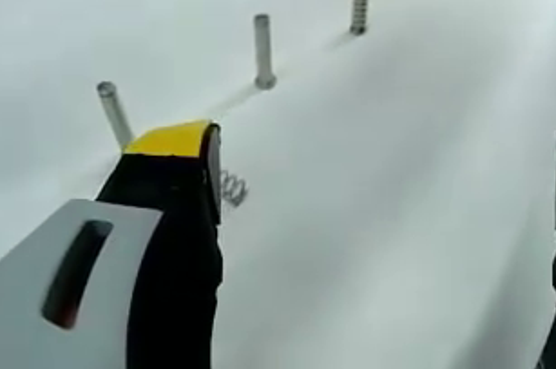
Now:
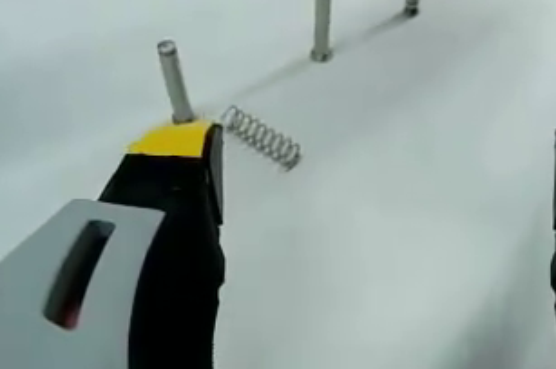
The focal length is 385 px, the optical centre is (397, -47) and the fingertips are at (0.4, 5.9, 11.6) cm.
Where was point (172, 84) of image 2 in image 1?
[116, 123]
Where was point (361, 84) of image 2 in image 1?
[311, 108]
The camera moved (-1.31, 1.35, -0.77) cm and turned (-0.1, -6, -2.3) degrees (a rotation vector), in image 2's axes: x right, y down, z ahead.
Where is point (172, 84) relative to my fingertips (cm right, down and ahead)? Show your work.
In image 1: (116, 123)
Lens distortion: too large to triangulate
Depth by eye ~ 18.2 cm
Right of the camera ~ -12.7 cm
Down from the camera ~ 7.4 cm
Offset = (right, down, depth) - fingertips = (-12.7, 7.4, 18.2) - (0.4, 5.9, 11.6) = (-13.1, 1.5, 6.6) cm
Would closing now pinch that exact spot? no
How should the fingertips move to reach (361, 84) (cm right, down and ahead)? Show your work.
In image 1: (311, 108)
Lens distortion: too large to triangulate
Depth by eye ~ 26.4 cm
Right of the camera ~ -2.6 cm
Down from the camera ~ 9.4 cm
Offset = (right, down, depth) - fingertips = (-2.6, 9.4, 26.4) - (0.4, 5.9, 11.6) = (-3.0, 3.5, 14.8) cm
Would closing now pinch that exact spot? no
